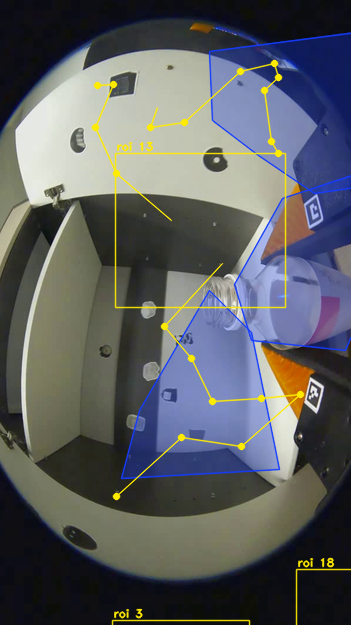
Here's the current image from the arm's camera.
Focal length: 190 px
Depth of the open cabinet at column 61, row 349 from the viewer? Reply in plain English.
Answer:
In this image, the depth of the open cabinet at column 61, row 349 is roughly 0.311 m.
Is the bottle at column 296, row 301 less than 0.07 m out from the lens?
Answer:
nope
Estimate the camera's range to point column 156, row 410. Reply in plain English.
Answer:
The camera is separated from point column 156, row 410 by 0.405 m.
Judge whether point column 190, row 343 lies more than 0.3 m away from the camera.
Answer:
yep
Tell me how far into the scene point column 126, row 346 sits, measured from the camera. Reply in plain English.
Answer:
The depth of point column 126, row 346 is 0.450 m.
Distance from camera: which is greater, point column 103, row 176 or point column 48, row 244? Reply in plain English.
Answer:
Given point column 103, row 176 and point column 48, row 244, the farther one from the lens is point column 48, row 244.
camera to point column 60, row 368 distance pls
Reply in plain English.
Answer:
Looking through the camera, point column 60, row 368 is about 0.303 m away.
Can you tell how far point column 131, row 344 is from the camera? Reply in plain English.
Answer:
Along the camera's viewing axis, point column 131, row 344 is 0.453 m out.
